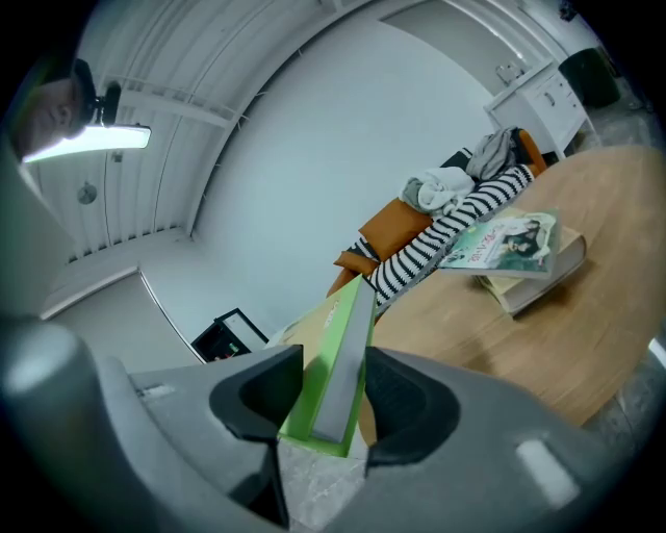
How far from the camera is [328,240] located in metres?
1.601

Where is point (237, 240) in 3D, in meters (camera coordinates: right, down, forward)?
(-1.349, -0.369, 1.960)

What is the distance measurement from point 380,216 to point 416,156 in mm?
642

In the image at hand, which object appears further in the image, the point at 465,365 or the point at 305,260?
the point at 305,260

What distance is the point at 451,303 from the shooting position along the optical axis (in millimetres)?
315

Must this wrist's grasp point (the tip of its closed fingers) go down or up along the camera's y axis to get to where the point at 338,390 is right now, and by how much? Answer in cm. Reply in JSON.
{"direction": "down", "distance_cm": 2.6}

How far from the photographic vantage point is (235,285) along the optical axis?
2274mm

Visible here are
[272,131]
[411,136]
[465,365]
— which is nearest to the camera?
[465,365]

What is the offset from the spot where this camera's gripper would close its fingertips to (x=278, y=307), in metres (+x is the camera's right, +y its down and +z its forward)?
(-0.808, 0.518, 2.034)

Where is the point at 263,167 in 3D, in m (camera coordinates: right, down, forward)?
(-0.813, -1.143, 1.521)

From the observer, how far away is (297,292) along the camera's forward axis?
1946 millimetres

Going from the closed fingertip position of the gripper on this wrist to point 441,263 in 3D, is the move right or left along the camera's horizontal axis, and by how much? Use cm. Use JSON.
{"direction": "right", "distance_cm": 23.0}

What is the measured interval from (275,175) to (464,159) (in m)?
1.832

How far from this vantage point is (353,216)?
144.4 cm

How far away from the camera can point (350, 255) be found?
1.394m

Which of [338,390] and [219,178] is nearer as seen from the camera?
[338,390]

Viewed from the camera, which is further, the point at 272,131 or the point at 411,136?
the point at 272,131

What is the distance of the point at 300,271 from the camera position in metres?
1.827

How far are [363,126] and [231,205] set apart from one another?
6.001ft

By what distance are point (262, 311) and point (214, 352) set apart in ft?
3.395

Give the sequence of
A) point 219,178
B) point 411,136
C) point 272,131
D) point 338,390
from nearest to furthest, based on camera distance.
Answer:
point 338,390
point 411,136
point 272,131
point 219,178

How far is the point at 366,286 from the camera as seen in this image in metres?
0.145

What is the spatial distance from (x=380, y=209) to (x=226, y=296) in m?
2.425

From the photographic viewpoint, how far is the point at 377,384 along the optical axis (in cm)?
8.1

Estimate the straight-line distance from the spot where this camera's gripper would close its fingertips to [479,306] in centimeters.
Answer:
32.3

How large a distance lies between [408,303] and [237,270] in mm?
2388

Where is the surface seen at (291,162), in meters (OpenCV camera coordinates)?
(-0.452, -1.089, 1.430)
